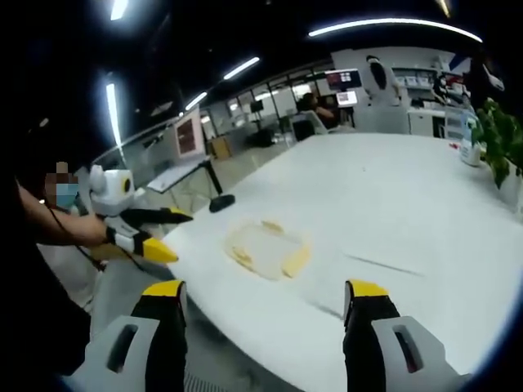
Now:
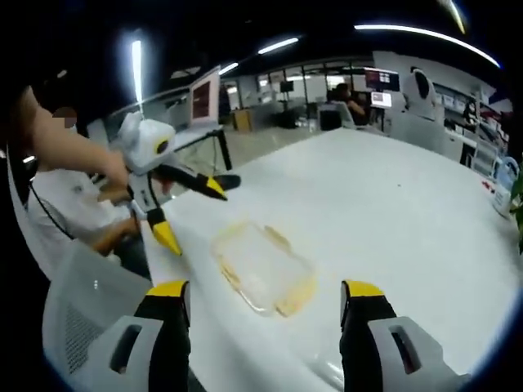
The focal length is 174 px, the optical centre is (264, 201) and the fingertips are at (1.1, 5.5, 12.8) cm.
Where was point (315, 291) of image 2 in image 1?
[308, 256]
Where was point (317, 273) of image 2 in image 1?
[308, 244]
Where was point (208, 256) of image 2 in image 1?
[222, 253]
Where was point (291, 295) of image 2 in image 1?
[291, 263]
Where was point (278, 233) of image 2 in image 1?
[273, 223]
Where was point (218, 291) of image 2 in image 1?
[234, 274]
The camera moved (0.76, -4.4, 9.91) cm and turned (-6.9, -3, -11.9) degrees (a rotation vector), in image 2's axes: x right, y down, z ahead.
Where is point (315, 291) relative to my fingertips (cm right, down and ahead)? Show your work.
Match in image 1: (308, 256)
Lens distortion: too large to triangulate
Depth ≈ 20.9 cm
Right of the camera ≈ 7.0 cm
Down from the camera ≈ 12.4 cm
Offset = (right, down, depth) - fingertips = (7.0, 12.4, 20.9) - (1.1, 5.5, 12.8) = (5.9, 6.9, 8.1) cm
Between the fingers? no
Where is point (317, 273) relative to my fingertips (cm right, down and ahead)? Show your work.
Match in image 1: (308, 244)
Lens distortion: too large to triangulate
Depth ≈ 23.2 cm
Right of the camera ≈ 7.8 cm
Down from the camera ≈ 10.8 cm
Offset = (right, down, depth) - fingertips = (7.8, 10.8, 23.2) - (1.1, 5.5, 12.8) = (6.7, 5.3, 10.4) cm
Between the fingers? no
